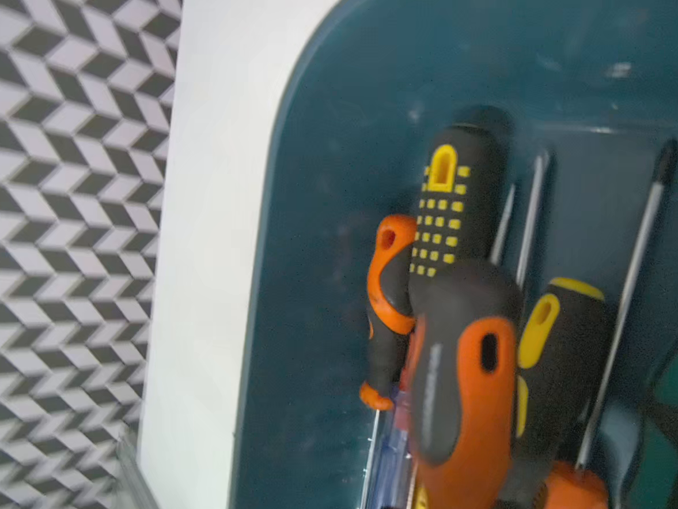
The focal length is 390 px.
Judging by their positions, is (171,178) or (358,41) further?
(171,178)

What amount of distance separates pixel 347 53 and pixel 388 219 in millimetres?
61

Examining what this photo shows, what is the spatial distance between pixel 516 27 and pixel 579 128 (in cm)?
4.1

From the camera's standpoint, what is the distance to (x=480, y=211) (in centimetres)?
13.5

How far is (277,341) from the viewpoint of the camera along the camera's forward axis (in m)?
0.163

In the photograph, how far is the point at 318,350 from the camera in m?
0.173

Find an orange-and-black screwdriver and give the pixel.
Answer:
[461, 391]

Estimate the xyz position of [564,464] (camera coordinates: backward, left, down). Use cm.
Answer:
(-11.1, -7.5, 6.6)

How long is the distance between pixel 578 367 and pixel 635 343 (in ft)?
0.060

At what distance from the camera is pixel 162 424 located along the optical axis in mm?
405

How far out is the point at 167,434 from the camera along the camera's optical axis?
15.55 inches

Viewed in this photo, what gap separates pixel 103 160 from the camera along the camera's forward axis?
0.367m

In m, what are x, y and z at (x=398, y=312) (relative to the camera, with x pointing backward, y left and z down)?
(-0.157, -0.026, 0.023)

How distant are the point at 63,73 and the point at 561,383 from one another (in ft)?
1.251

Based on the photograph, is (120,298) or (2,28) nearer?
(2,28)

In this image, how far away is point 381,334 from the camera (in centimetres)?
16.3

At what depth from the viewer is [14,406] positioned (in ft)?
1.264

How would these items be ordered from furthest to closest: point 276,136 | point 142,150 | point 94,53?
1. point 142,150
2. point 94,53
3. point 276,136
